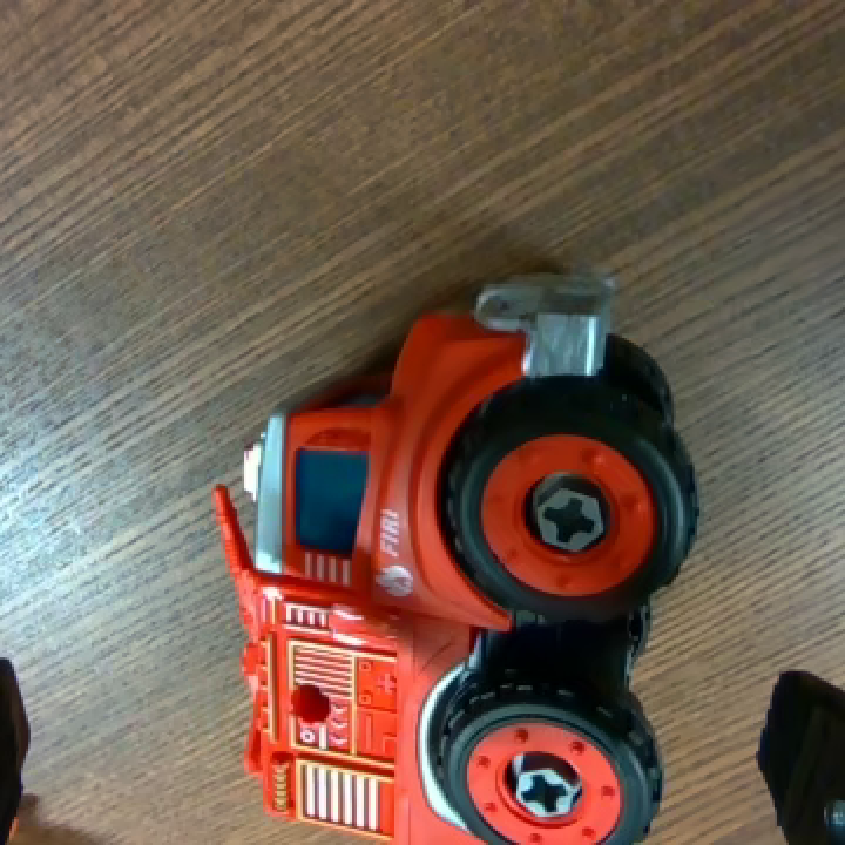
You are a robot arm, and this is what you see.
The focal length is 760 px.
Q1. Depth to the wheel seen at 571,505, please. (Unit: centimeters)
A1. About 9.8 centimeters

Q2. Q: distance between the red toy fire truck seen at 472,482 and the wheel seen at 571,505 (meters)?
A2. About 0.013 meters

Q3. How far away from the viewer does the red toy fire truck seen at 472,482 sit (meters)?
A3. About 0.102 meters

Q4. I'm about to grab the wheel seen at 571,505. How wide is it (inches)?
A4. About 1.3 inches

